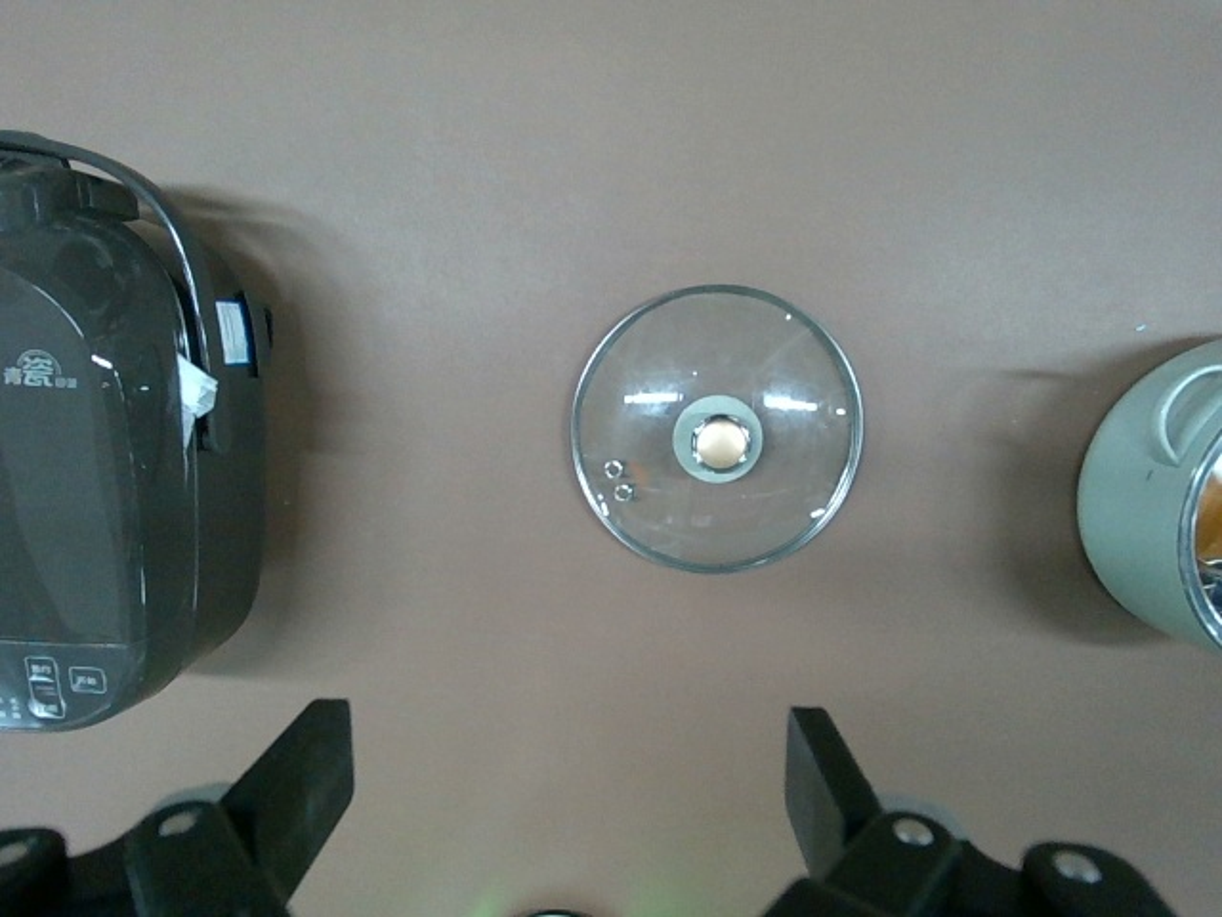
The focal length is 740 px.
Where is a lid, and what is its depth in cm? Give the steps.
Position in the image: (718, 402)
Endpoints: (571, 427), (862, 427)
Size in pixels = 862 - 571 = 291 px
True size ≈ 24.2 cm
Distance = focal length * true size / size in pixels = 740 * 24.2 / 291 = 61.5 cm
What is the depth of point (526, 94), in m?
0.583
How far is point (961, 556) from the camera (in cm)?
63.3
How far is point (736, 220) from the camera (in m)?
0.594
